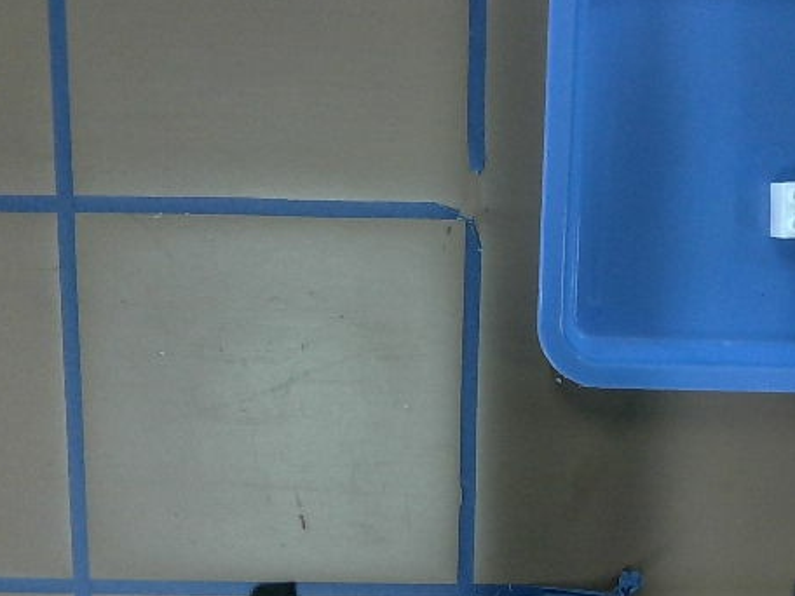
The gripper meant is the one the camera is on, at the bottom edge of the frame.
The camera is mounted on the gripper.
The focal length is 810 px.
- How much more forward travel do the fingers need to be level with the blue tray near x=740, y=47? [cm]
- 32.9 cm forward.
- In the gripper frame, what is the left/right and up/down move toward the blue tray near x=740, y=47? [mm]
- The gripper should go 131 mm to the right and 167 mm up.
